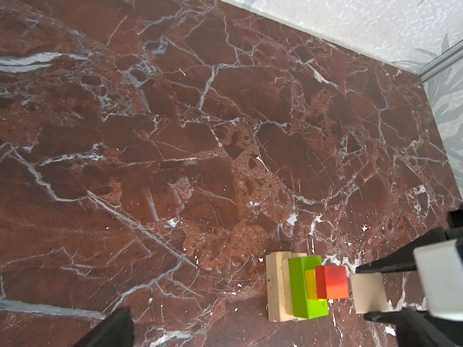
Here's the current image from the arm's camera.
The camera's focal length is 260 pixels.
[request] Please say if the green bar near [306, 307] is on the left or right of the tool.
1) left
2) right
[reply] 2
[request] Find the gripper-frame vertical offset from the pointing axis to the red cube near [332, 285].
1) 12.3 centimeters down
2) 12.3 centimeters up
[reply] 1
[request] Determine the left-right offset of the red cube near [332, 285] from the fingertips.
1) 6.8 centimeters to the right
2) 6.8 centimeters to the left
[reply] 1
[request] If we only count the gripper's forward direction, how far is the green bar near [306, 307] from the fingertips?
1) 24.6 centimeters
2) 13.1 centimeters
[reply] 2
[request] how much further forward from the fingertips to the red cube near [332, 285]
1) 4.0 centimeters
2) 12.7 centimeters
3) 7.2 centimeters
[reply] 2
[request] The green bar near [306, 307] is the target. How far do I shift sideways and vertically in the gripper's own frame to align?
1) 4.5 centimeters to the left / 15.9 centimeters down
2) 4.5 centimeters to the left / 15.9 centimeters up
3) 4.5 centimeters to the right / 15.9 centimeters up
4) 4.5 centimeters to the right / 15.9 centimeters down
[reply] 4
